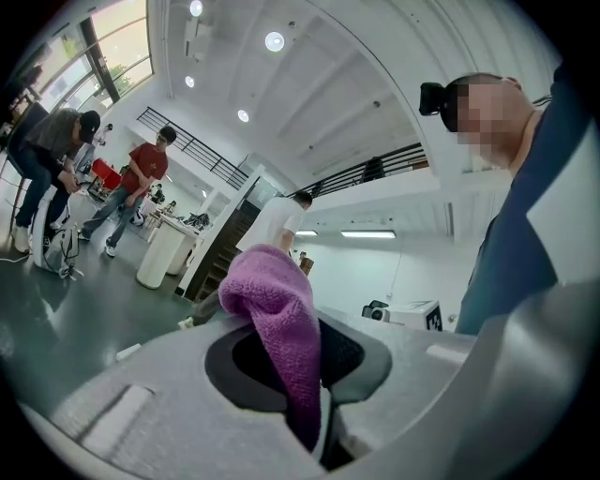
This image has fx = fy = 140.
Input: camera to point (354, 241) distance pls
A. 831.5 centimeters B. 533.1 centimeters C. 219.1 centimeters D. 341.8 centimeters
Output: D.
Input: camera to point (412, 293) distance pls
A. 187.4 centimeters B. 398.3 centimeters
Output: A.
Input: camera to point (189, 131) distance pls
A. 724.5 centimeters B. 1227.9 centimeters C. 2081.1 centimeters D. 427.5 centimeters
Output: D.
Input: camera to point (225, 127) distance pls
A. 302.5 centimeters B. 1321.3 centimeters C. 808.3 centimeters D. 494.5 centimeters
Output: D.
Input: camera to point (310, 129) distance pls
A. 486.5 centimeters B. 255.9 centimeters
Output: A.
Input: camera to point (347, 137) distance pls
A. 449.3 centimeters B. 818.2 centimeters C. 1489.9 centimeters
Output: A.
